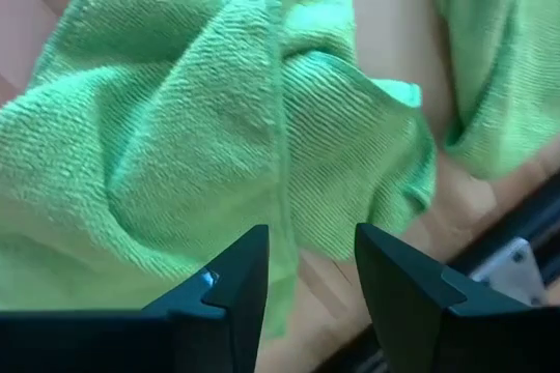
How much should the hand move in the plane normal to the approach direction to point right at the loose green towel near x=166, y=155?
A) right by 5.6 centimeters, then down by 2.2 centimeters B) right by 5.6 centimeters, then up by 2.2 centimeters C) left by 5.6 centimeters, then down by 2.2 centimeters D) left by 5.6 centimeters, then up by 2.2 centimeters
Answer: D
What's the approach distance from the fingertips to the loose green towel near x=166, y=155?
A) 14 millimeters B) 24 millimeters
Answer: B
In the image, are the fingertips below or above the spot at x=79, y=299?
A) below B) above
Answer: B
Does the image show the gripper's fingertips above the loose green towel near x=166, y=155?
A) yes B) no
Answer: B
